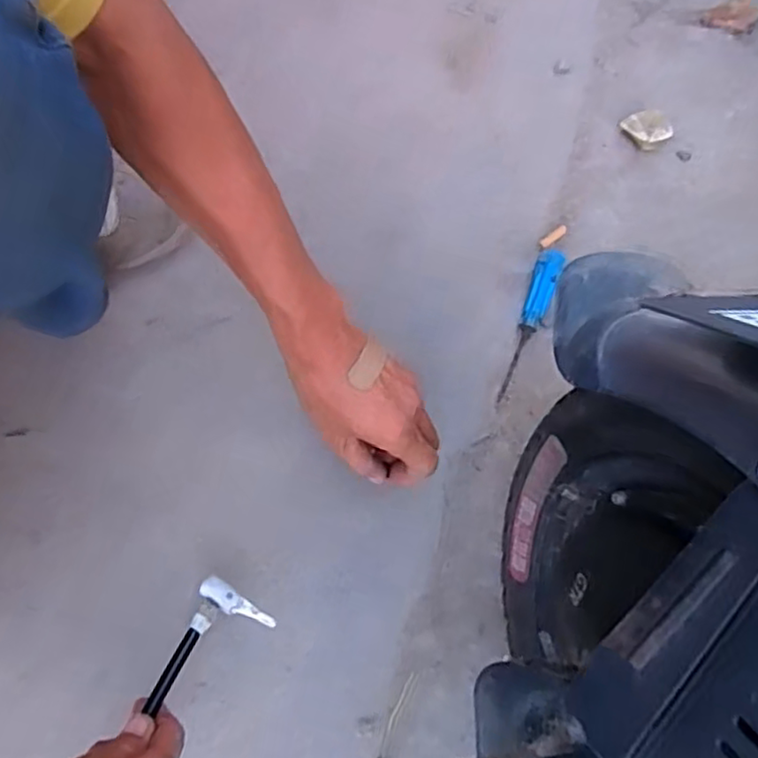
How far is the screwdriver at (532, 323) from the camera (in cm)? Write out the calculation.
Opposite edges: (553, 248), (498, 405)
True span across the view ≈ 15.4 cm
Apparent span = √((553 − 498)² + (405 − 248)²) = 166 px
Focal length ≈ 620 px
Distance = focal length × true span / apparent span = 620 × 15.4 / 166 = 57.5 cm
